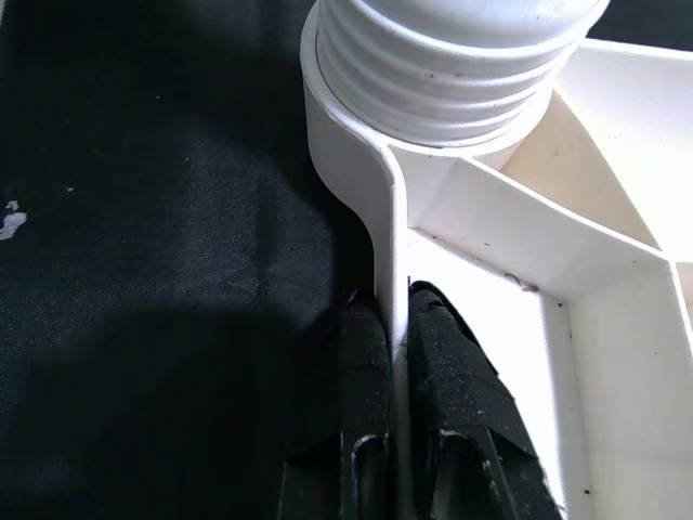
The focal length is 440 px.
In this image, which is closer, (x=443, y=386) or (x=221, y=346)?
(x=443, y=386)

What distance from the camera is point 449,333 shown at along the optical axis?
0.074 m

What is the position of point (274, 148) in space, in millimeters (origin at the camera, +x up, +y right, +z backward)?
(35, -22, -134)

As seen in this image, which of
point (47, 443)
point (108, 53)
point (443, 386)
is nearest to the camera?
point (443, 386)

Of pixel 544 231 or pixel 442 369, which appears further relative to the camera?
pixel 544 231

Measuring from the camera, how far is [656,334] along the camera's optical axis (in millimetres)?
112

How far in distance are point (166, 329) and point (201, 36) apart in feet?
0.333

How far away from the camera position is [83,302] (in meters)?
0.112

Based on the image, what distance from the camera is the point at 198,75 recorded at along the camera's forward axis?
0.461 feet

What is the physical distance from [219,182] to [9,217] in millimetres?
57

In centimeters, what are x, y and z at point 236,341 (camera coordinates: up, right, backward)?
(-2.1, -2.9, -11.3)

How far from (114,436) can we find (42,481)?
0.016 metres

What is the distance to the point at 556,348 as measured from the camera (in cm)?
13.6

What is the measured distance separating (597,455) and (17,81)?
202 mm

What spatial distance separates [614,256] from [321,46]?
9.2cm

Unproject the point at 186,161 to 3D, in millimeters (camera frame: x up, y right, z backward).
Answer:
(29, -47, -128)

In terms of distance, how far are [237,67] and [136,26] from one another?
1.48 inches

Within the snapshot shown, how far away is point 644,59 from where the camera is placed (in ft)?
0.464

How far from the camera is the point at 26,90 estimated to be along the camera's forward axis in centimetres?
13.1

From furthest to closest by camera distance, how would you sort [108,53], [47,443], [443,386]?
[108,53] > [47,443] > [443,386]

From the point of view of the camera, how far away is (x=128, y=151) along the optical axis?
130 millimetres

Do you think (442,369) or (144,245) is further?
(144,245)

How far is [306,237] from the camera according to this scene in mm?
125
